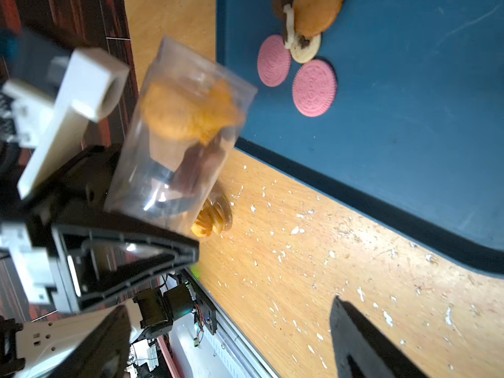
how far sideways is the orange cookie at (317, 3) from the tool tip
I need it in millimetres.

The TCP must translate sideways to align with the orange cookie at (317, 3), by 65 millimeters to the right.

how far sideways is the dark blue plastic tray at (440, 145) from the tool tip
I need it in millimetres.

The TCP must translate sideways to align with the dark blue plastic tray at (440, 145), by 127 millimeters to the right.

After a 200 millimeters push forward along its pointing axis, is the end effector still shy of the orange cookie at (317, 3)? (Y/N)

N.

Along the tool's pointing axis, how far past the tip is the dark blue plastic tray at (440, 145)? I need it in millimetres.

Moving straight along its axis, the tool tip reaches the level of the dark blue plastic tray at (440, 145) after 79 millimeters.

